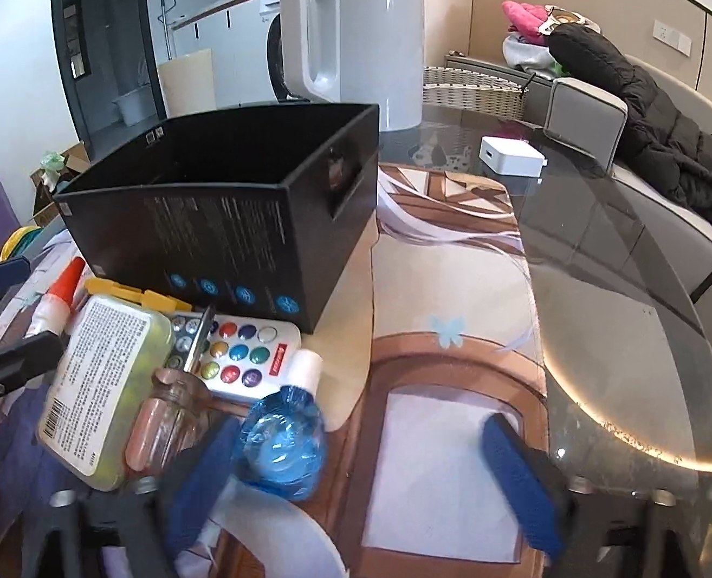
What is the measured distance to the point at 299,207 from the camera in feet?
0.36

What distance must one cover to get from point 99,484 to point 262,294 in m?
0.11

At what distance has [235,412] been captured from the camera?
0.12 meters

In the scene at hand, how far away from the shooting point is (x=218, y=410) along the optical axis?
12.2cm

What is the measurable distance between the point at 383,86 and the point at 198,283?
0.31 metres

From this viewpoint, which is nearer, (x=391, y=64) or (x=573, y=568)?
(x=573, y=568)

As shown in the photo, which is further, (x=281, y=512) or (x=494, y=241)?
(x=494, y=241)

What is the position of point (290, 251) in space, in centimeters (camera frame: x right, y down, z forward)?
(-2.3, -1.3, 11.7)

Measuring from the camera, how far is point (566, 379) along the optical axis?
13.0 cm

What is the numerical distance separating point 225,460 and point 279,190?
0.09 metres

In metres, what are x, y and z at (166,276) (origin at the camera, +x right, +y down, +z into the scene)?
(-0.098, -0.009, 0.153)

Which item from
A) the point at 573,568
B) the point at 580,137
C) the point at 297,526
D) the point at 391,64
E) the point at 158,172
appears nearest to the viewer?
the point at 573,568

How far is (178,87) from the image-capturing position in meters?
0.36

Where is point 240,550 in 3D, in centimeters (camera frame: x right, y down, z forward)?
(-4.1, 8.8, 8.3)

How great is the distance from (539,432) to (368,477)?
0.237ft

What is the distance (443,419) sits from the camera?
0.389 ft

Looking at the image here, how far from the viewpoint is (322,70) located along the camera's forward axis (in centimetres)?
30.4

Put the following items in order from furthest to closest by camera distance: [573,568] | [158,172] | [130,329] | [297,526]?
[158,172] > [130,329] > [297,526] > [573,568]

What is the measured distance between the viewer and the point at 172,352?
13.3 cm

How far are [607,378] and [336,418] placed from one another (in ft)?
0.45

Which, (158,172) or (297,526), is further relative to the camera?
(158,172)

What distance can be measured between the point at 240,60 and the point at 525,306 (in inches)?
70.43

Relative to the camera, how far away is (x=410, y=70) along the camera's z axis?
1.058ft
